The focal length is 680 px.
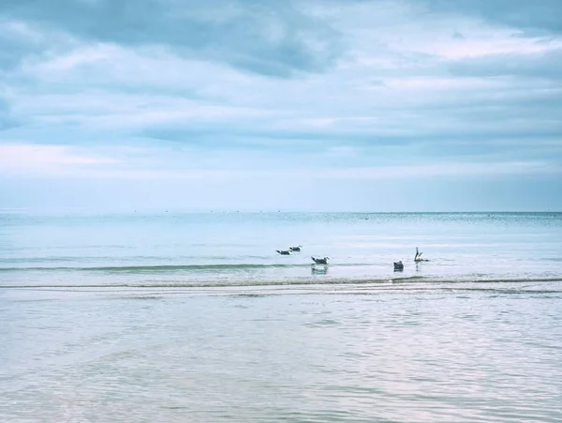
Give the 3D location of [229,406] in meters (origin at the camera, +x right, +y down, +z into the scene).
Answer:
(-1.16, 4.33, 15.09)

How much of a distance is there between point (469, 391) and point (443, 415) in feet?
6.42

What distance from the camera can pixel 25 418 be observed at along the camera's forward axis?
14.3m

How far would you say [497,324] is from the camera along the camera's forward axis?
2470cm

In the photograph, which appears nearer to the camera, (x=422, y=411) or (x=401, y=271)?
(x=422, y=411)

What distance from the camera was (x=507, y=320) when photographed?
25.5 m

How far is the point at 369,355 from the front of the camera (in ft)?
64.0

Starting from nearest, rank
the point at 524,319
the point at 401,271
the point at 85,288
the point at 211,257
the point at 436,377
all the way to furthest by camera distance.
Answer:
1. the point at 436,377
2. the point at 524,319
3. the point at 85,288
4. the point at 401,271
5. the point at 211,257

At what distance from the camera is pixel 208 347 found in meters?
21.1

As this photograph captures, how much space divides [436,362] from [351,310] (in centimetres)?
940

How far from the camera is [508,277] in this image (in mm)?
43094

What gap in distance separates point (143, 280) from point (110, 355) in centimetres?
2316

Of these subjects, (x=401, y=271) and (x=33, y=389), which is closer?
(x=33, y=389)

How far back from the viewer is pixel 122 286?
4000 cm

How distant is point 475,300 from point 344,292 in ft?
23.1

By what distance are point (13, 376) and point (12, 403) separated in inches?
98.2

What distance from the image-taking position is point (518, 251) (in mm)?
69688

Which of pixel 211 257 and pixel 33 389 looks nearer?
pixel 33 389

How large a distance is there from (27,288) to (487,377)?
96.0 feet

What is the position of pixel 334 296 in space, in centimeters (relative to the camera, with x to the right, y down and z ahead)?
(265, 419, 3334)

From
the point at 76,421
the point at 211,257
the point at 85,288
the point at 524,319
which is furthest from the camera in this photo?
the point at 211,257

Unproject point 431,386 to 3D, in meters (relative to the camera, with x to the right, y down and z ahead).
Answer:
(3.62, 4.22, 16.33)

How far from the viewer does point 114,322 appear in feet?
85.6
